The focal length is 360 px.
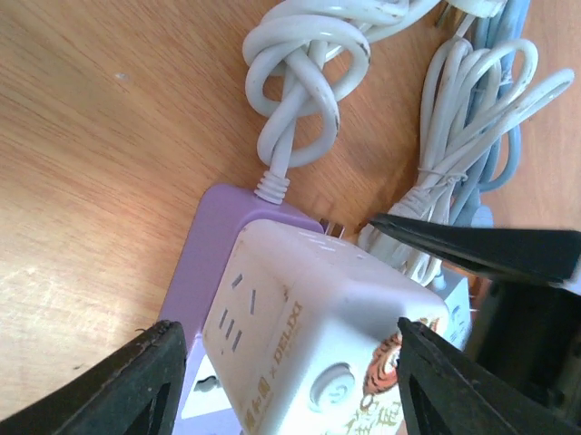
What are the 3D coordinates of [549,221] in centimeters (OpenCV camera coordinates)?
(38.4, 1.0, 51.6)

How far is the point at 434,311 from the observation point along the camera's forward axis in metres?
0.108

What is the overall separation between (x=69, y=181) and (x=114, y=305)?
55 mm

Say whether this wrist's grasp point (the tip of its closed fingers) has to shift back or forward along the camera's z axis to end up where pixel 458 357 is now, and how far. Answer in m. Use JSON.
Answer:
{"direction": "back", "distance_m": 0.023}

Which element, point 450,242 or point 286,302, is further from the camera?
point 450,242

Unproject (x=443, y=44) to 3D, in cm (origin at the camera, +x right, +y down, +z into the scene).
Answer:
(9.1, -9.9, 20.5)

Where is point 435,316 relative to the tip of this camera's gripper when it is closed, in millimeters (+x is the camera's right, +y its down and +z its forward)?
(45, -2, 14)

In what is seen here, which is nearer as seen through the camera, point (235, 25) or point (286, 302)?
point (286, 302)

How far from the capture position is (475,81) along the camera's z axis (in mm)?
204

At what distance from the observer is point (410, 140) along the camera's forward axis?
227 millimetres

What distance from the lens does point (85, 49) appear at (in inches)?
4.21

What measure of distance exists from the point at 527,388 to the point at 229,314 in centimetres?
11.4

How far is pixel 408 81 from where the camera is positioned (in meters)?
0.205

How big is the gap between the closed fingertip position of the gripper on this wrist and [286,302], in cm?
1.0

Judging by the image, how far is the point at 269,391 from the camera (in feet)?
0.303

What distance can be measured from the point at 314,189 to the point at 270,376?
11.4cm

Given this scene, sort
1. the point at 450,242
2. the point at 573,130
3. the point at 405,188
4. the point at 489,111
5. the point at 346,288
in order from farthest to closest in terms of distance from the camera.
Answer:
the point at 573,130
the point at 405,188
the point at 489,111
the point at 450,242
the point at 346,288

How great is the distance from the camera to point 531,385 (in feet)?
0.428

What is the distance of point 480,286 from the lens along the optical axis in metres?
0.405

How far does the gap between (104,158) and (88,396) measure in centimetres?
8.5

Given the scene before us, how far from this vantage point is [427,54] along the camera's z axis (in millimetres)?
207

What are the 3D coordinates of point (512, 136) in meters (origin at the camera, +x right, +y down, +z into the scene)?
(0.156, -0.055, 0.245)

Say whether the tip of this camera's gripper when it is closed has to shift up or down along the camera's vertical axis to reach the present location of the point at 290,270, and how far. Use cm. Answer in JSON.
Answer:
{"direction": "up", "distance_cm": 1.8}

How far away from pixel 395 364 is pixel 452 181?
0.496ft

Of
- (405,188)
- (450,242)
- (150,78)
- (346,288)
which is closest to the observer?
(346,288)

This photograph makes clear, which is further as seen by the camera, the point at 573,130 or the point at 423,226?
the point at 573,130

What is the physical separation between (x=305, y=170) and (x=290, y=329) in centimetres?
10.4
